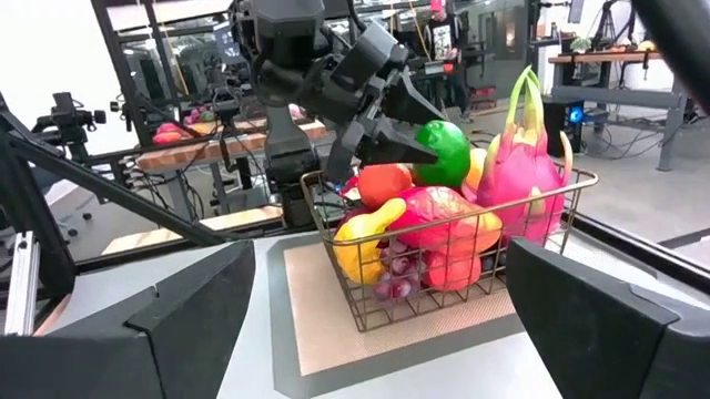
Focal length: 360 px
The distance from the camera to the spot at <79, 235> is 287 cm.
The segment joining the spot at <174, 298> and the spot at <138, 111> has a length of 205 cm.
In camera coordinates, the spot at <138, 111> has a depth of 178 cm.
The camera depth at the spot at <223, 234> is 56 cm.
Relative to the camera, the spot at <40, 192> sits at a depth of 48 cm.
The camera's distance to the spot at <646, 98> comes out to 259 cm.
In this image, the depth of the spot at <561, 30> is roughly 339 cm.
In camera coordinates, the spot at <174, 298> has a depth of 7 cm.
